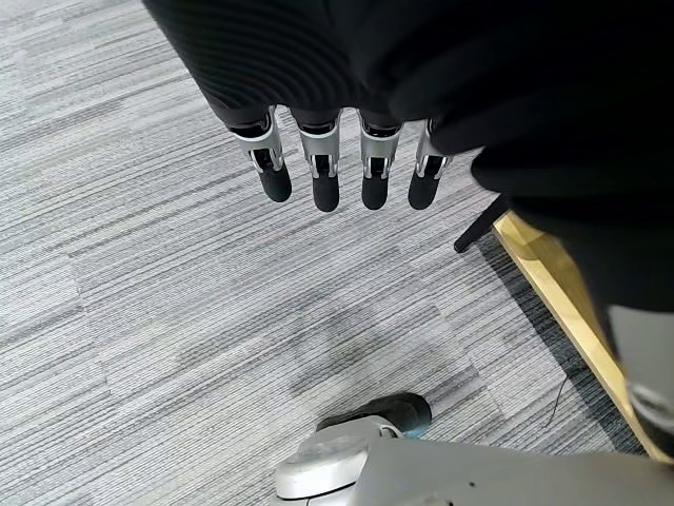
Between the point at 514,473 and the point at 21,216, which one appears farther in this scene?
the point at 21,216

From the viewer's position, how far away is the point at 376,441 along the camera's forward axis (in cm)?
20.1

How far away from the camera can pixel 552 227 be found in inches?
2.80

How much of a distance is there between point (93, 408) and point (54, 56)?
781 millimetres

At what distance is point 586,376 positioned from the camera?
1.858 ft

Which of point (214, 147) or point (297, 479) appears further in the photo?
point (214, 147)

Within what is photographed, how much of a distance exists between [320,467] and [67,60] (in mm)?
989

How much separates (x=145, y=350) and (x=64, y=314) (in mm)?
153

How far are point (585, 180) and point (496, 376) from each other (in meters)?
0.574

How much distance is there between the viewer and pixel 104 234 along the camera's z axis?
1.965 ft

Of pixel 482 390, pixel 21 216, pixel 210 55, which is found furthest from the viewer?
pixel 21 216

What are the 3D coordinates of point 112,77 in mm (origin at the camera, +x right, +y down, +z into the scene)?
(-506, -424, 719)

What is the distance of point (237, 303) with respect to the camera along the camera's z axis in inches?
22.52

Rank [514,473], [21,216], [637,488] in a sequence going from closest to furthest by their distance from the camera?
[637,488] < [514,473] < [21,216]

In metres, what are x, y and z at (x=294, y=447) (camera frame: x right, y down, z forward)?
(-0.076, 0.267, 0.505)

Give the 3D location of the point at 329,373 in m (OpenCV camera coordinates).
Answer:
(-0.025, 0.167, 0.542)

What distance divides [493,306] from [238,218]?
498 mm

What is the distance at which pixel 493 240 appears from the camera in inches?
25.25

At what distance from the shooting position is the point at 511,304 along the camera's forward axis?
0.600 meters

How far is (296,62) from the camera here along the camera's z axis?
0.073m

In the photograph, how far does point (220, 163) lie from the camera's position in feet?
2.168

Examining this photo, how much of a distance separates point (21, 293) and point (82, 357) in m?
0.166

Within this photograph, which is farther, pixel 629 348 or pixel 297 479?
pixel 297 479
